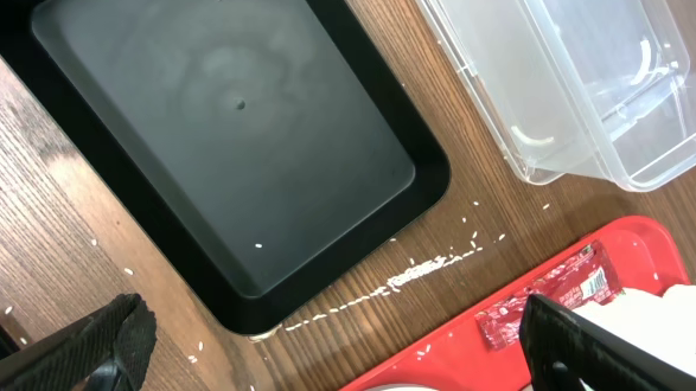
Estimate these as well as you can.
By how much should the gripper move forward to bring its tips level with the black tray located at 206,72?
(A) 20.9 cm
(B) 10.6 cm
A
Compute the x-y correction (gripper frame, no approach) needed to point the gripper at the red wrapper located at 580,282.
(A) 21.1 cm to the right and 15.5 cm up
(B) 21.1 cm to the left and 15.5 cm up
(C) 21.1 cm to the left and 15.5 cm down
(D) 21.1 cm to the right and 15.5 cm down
D
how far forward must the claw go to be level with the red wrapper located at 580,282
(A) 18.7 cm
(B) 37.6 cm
A
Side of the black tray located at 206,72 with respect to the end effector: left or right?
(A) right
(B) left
B
